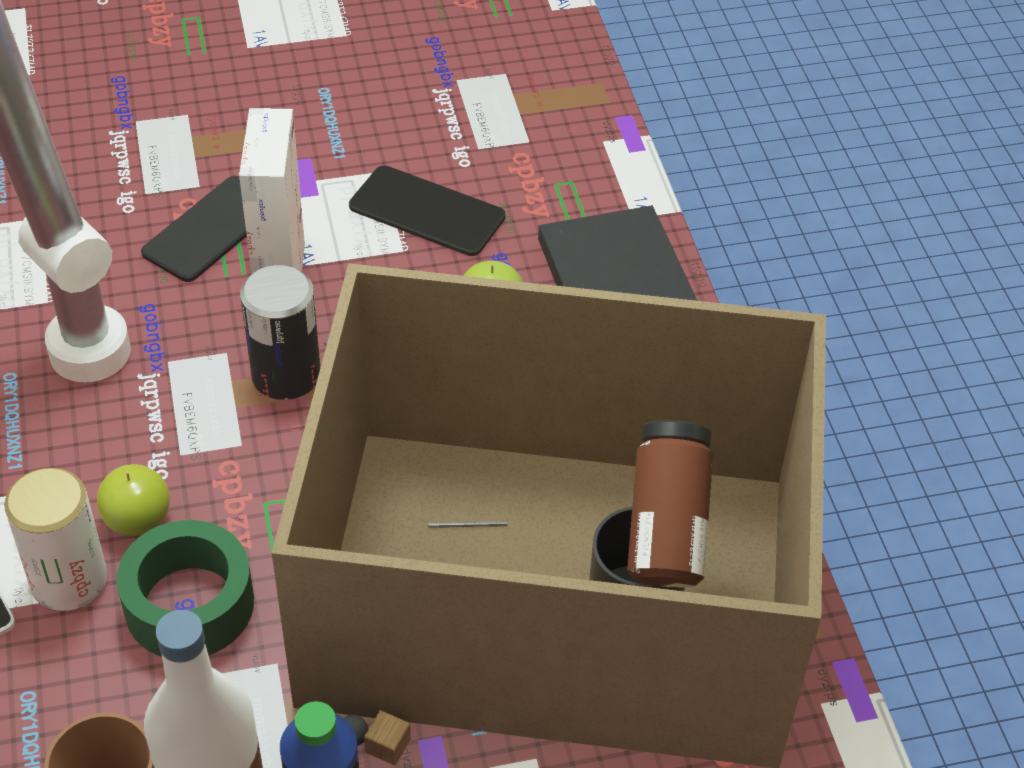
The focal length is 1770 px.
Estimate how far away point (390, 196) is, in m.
1.849
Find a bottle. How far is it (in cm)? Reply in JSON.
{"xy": [318, 740], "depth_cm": 130.9}
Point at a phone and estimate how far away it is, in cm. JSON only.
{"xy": [427, 210], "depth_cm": 183.6}
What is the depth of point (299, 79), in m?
1.982
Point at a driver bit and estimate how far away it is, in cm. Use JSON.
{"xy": [468, 524], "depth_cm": 157.7}
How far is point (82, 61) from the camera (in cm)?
199.4
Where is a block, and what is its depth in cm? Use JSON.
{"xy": [387, 737], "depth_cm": 141.3}
